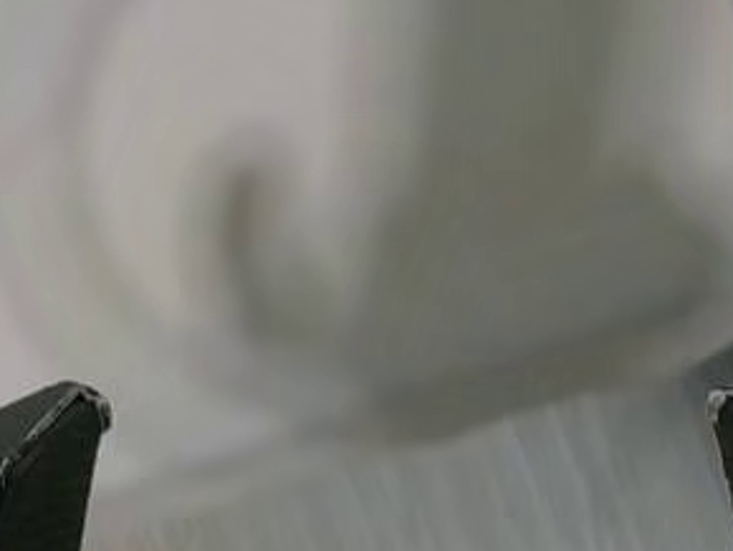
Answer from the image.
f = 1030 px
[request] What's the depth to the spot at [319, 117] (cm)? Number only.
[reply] 22.1
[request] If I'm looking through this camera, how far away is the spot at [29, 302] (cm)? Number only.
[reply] 24.7
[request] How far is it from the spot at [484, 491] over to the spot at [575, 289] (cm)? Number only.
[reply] 50.0
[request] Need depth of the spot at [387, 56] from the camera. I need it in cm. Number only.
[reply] 21.5
